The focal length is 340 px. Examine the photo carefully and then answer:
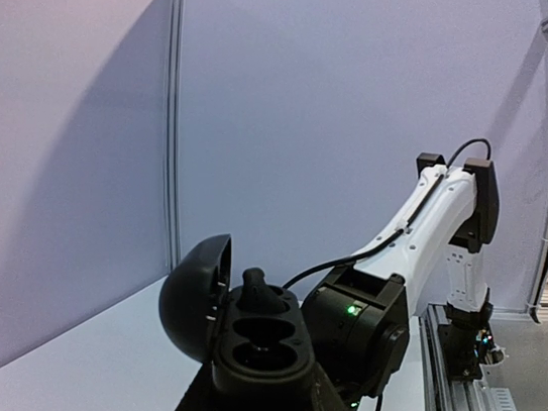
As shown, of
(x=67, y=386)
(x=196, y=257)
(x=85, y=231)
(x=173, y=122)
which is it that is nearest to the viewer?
(x=196, y=257)

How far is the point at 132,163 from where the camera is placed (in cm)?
81.7

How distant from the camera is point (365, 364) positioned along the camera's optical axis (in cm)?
21.8

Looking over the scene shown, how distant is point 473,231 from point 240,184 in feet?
2.098

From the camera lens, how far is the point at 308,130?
0.832 metres

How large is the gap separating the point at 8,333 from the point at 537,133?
1.208 metres

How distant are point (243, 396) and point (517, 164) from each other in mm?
858

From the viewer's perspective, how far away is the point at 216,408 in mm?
70

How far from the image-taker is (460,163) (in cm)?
72.5

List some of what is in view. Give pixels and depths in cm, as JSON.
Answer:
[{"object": "empty well", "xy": [262, 334], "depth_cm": 8.6}, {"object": "seated black earbud", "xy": [253, 287], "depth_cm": 9.7}]

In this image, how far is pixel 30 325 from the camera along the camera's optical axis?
0.531m

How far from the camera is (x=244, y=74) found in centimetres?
85.7

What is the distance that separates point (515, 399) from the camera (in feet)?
1.405

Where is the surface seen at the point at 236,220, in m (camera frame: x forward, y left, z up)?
(0.935, 0.102, -0.041)

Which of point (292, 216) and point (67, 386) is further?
point (292, 216)

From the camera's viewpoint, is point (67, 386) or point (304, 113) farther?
point (304, 113)

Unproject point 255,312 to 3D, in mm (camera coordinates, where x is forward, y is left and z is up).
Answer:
(90, 5, -29)
